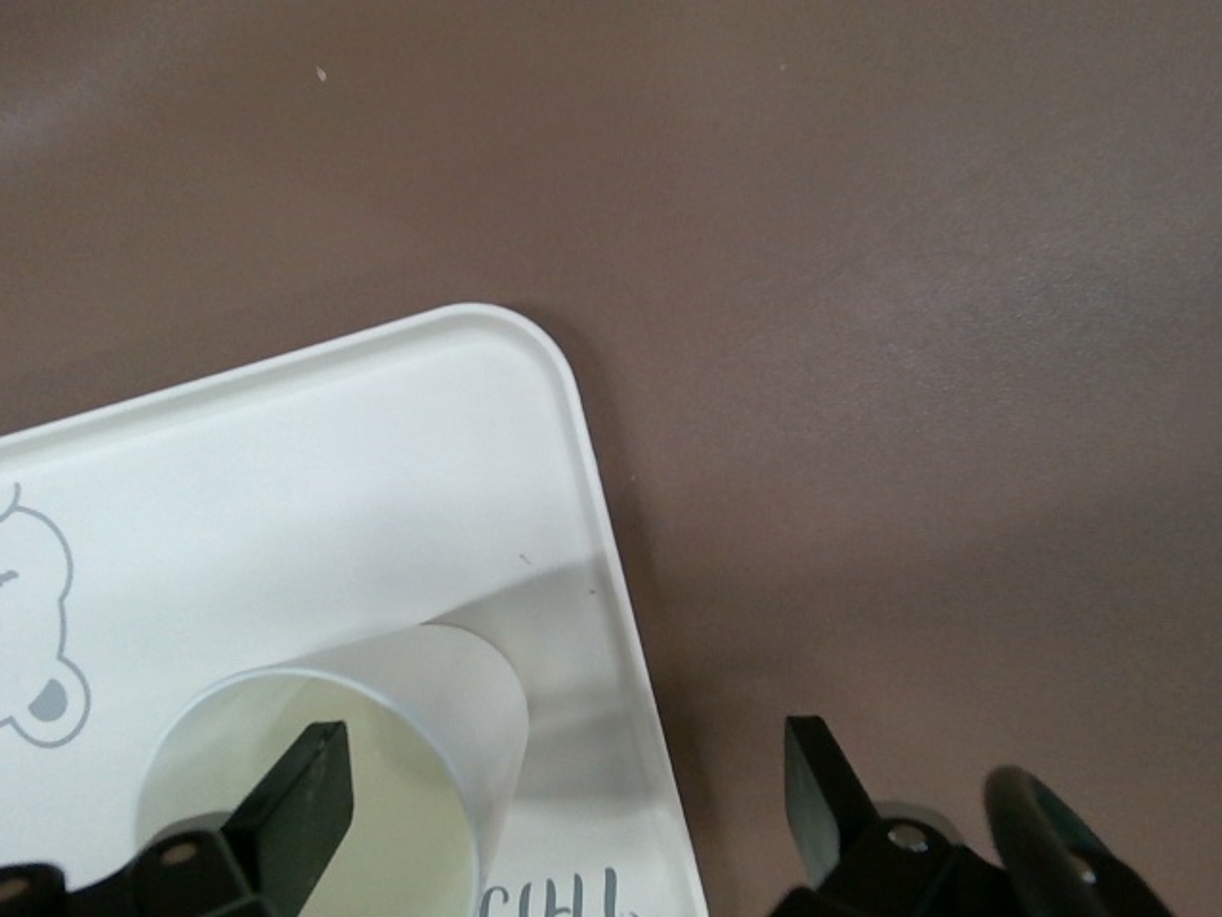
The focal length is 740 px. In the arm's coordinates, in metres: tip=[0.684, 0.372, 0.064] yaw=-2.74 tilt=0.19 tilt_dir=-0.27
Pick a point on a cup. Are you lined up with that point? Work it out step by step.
Cup: pixel (430, 702)
Spot straight below the gripper: (609, 657)
Offset right in the picture ≈ -0.030 m
Offset up in the picture ≈ 0.006 m, ignoring height (the point only appears below the landing spot because of the viewpoint)
Picture right, in the arm's axes = (cos(yaw), sin(yaw)) = (cos(-2.74), sin(-2.74)) = (-0.920, -0.391)
Picture up, in the arm's axes = (-sin(yaw), cos(yaw)) = (0.391, -0.920)
Move = offset right × picture right + offset up × picture up = -0.030 × (-0.920, -0.391) + 0.006 × (0.391, -0.920) = (0.030, 0.006) m
New position = tip + move = (0.684, 0.372) + (0.030, 0.006) = (0.714, 0.378) m
Distance to move = √(0.030² + 0.006²) = 0.031 m
Lined up (within 0.02 m)? 0.031 ≥ 0.02, so no
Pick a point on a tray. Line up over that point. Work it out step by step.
Tray: pixel (384, 478)
Spot straight below the gripper: (609, 657)
Offset right in the picture ≈ -0.071 m
Offset up in the picture ≈ 0.055 m
Picture right, in the arm's axes = (cos(yaw), sin(yaw)) = (cos(-2.74), sin(-2.74)) = (-0.920, -0.391)
Picture up, in the arm's axes = (-sin(yaw), cos(yaw)) = (0.391, -0.920)
Move = offset right × picture right + offset up × picture up = -0.071 × (-0.920, -0.391) + 0.055 × (0.391, -0.920) = (0.087, -0.023) m
New position = tip + move = (0.684, 0.372) + (0.087, -0.023) = (0.771, 0.349) m
Distance to move = √(0.087² + (-0.023)²) = 0.090 m
Already lined up (within 0.02 m)? 0.090 ≥ 0.02, so no
